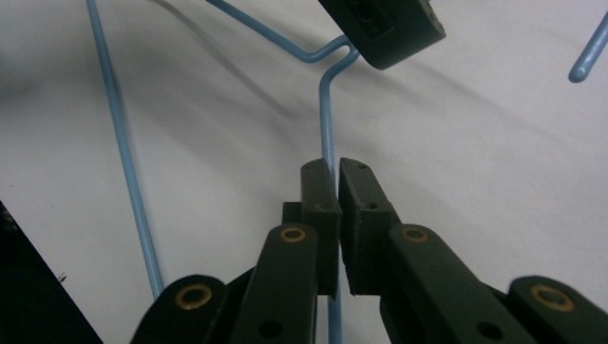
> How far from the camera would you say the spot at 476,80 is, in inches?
The depth is 6.3 inches.
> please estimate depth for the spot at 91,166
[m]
0.154 metres, roughly.
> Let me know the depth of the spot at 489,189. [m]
Close to 0.140 metres.
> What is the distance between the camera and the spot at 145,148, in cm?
Its depth is about 15.7 centimetres.
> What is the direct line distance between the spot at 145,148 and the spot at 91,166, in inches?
About 1.1 inches.
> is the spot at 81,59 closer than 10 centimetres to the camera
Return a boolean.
False
